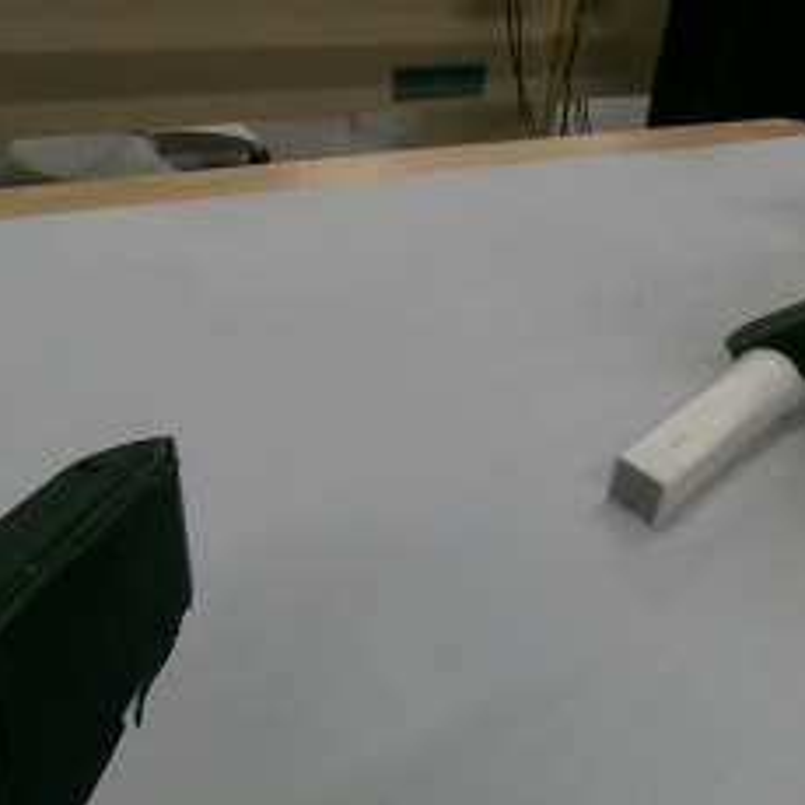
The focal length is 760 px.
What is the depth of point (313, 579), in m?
0.211
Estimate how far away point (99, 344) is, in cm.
29.1
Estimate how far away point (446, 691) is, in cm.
18.7
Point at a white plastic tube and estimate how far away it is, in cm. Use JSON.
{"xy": [680, 453], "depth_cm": 24.0}
